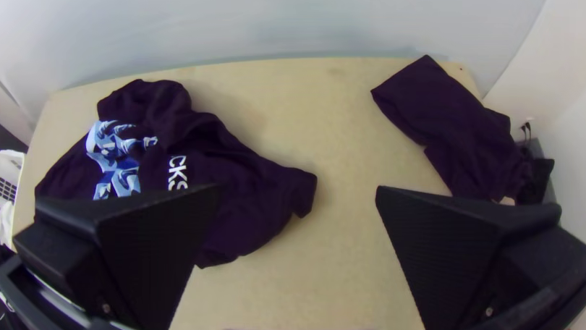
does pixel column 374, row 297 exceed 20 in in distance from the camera no
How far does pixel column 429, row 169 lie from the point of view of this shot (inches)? roughly 13.9 in
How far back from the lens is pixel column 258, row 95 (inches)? roughly 16.7 in
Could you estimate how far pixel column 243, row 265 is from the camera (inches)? roughly 12.7 in
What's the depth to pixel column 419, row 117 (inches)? roughly 13.8 in
